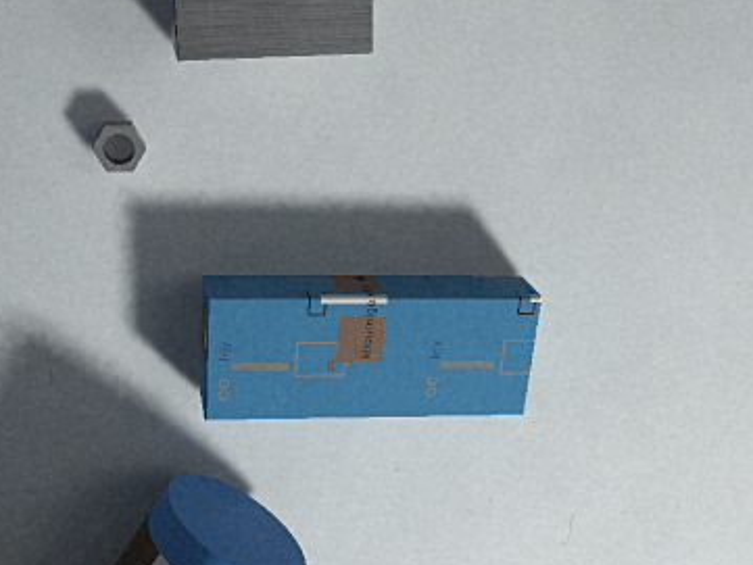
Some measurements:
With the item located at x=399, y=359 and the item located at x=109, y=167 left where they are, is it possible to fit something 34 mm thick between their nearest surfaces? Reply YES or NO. YES.
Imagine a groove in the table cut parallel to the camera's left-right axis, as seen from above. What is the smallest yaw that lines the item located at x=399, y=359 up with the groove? 5°.
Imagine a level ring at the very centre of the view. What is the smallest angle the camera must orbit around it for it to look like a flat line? 67°.
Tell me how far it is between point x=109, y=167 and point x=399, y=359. 126 mm.
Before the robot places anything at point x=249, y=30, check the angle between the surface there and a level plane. 0°.
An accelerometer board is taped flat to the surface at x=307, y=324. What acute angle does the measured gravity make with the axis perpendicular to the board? 0°.
